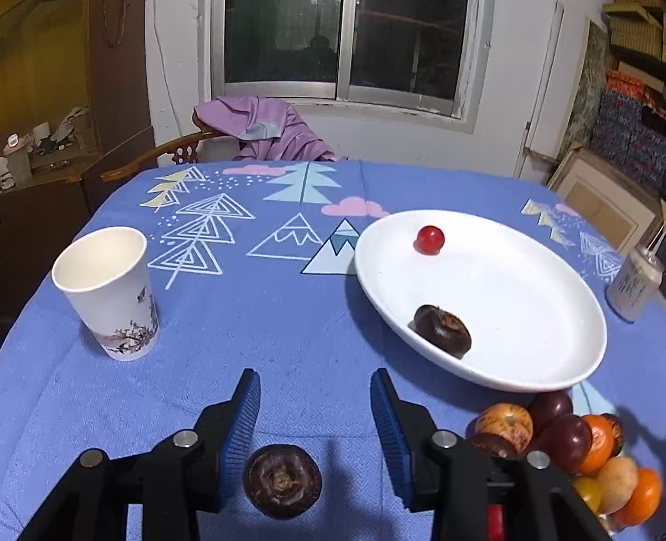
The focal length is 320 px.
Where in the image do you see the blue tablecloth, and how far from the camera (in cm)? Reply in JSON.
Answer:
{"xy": [268, 331], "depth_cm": 24.7}

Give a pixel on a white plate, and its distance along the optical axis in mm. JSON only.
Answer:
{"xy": [531, 289], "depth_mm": 308}

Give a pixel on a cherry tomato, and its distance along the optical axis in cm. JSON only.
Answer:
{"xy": [429, 239], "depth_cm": 33.0}

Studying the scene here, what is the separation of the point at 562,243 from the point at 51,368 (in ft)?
2.150

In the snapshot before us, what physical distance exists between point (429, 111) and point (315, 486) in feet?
4.978

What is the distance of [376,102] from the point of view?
4.234 ft

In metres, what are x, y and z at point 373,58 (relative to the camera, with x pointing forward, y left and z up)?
(1.176, -0.184, 0.918)

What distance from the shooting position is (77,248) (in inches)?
7.18

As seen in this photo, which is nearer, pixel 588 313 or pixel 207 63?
pixel 588 313

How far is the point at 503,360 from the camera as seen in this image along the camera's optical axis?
0.225m

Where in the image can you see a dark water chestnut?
(282, 481)

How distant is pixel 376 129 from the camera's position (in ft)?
4.177

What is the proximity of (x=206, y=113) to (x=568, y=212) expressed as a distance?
3.430 ft

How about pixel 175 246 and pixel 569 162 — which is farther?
pixel 569 162

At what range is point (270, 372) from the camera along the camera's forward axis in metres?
0.217

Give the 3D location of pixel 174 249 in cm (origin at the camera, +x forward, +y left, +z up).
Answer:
(32.2, 17.1, 2.6)

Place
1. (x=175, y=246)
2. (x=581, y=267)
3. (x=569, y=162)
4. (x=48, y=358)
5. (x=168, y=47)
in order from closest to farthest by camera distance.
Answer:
(x=48, y=358), (x=175, y=246), (x=581, y=267), (x=168, y=47), (x=569, y=162)

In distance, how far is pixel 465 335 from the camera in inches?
8.26

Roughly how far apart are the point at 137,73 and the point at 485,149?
59.48 inches

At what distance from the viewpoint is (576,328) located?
9.77 inches

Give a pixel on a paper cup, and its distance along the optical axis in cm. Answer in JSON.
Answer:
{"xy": [110, 294], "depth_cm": 16.4}

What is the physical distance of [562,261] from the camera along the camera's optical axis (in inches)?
12.07
